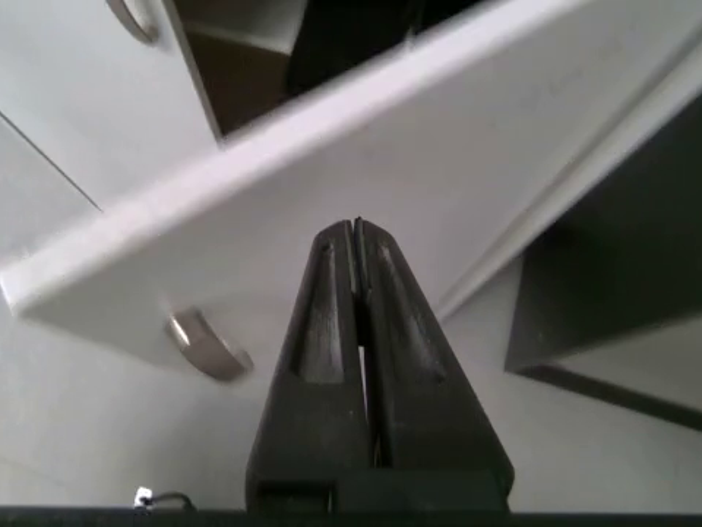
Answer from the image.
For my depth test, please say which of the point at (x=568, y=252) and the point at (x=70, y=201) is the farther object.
point at (x=70, y=201)

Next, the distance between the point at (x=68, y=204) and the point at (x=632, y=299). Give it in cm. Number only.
104.6

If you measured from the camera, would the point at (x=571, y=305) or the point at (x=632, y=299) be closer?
point at (x=632, y=299)

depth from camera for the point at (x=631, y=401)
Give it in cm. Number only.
92.3

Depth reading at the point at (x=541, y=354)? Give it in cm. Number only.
80.8

